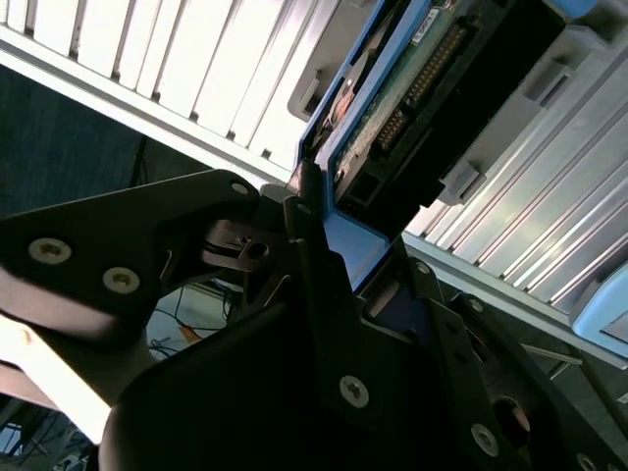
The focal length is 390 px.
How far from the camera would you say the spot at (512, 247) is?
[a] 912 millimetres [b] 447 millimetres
[b]

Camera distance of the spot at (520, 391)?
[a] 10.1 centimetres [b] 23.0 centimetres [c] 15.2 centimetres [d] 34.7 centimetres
[a]

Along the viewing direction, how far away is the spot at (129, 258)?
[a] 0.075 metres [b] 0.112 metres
[a]

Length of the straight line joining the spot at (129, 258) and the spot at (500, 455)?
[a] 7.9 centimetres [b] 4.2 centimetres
[a]

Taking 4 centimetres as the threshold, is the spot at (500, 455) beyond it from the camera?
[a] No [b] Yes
[b]

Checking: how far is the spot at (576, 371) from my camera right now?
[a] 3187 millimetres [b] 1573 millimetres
[b]

